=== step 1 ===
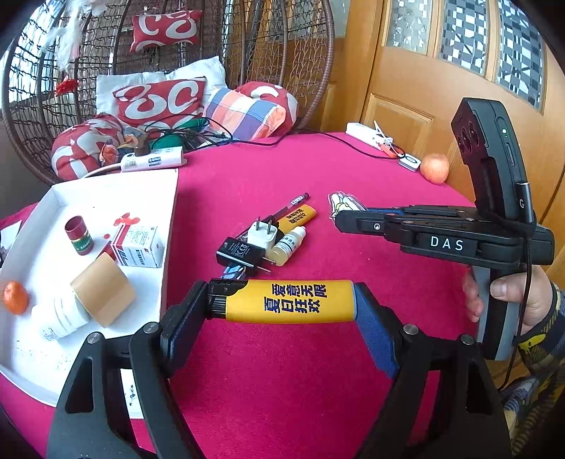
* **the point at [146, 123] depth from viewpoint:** 59cm.
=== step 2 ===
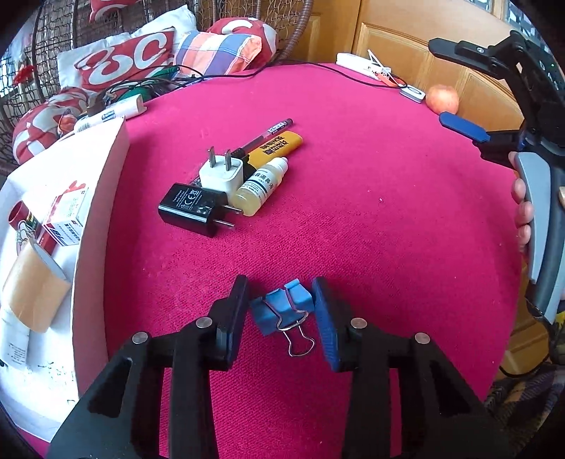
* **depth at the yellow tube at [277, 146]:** 19cm.
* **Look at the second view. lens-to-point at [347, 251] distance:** 14cm.
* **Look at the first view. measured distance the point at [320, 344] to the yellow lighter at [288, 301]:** 10cm.
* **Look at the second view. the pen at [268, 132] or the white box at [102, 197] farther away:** The pen.
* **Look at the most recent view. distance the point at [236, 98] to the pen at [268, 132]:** 13cm.
